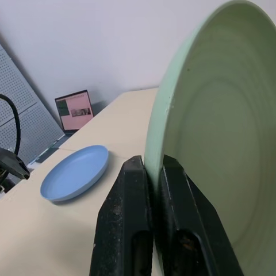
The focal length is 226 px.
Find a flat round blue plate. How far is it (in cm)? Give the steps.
Pixel: (75, 173)
Endpoints: (44, 197), (107, 150)
Apparent size = sqrt((107 - 44)^2 + (197 - 150)^2) = 79 px
Physical size ≈ 18.5 cm
Depth = focal length * physical size / apparent size = 226 * 18.5 / 79 = 52.9 cm
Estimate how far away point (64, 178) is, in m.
0.567
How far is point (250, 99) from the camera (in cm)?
16.7
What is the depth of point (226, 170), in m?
0.152
